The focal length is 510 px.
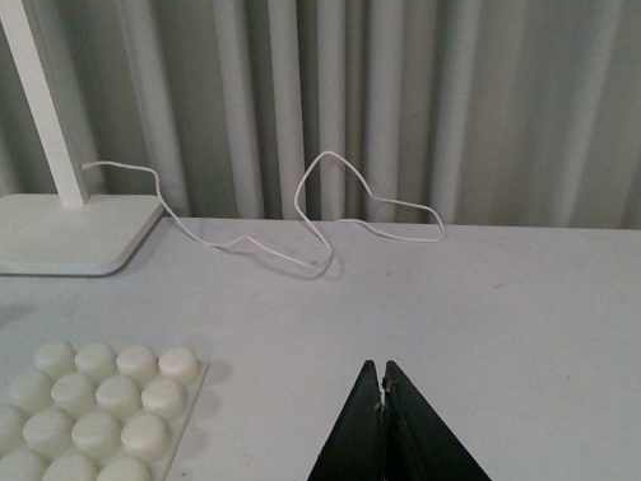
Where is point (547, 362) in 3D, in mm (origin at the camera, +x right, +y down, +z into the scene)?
(174, 93, 382)

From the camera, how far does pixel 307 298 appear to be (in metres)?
0.464

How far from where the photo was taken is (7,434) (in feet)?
1.008

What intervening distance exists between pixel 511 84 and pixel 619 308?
26.4cm

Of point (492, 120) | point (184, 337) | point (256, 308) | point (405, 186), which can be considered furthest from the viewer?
point (405, 186)

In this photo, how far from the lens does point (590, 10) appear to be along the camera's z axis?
494 mm

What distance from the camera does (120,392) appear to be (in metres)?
0.332

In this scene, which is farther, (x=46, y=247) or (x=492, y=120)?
(x=492, y=120)

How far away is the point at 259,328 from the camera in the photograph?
1.399 ft

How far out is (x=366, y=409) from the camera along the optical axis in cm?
8.1

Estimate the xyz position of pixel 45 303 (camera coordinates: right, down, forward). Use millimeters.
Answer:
(-253, 58, 464)

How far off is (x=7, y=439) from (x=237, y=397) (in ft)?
0.471

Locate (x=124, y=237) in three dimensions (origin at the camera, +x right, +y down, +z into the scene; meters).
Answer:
(-0.207, -0.003, 0.537)

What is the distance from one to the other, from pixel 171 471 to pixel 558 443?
0.803ft

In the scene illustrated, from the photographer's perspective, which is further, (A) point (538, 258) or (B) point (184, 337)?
(A) point (538, 258)

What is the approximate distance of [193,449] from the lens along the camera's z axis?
1.048 feet

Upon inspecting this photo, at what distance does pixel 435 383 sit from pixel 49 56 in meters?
0.519

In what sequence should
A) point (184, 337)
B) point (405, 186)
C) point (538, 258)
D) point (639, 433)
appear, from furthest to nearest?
point (405, 186) → point (538, 258) → point (184, 337) → point (639, 433)

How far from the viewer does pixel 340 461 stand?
7.0cm

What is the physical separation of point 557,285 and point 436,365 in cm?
17.1

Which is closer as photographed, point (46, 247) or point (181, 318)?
point (181, 318)

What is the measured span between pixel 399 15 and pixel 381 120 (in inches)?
4.06

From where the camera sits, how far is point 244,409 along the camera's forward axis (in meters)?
0.349
